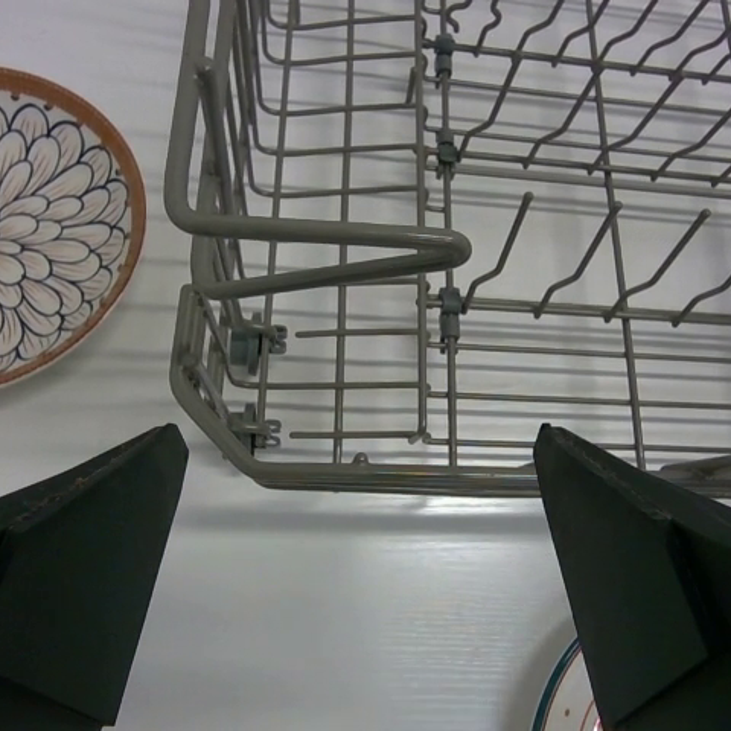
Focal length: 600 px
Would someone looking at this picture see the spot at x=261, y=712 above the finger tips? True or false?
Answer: False.
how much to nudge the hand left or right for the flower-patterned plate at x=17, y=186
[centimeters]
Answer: Laterally, the flower-patterned plate at x=17, y=186 lies away from the gripper tips by 22.0 cm left.
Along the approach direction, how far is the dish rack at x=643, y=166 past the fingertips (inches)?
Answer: In the gripper's forward direction, the gap from the tips to the dish rack at x=643, y=166 measures 12.0 in.
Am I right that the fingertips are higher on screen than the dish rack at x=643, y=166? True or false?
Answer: False.
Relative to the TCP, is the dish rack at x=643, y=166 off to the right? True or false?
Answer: true
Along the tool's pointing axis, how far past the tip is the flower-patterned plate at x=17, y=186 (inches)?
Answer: The forward offset of the flower-patterned plate at x=17, y=186 from the gripper's fingertips along the tool axis is 9.6 in.
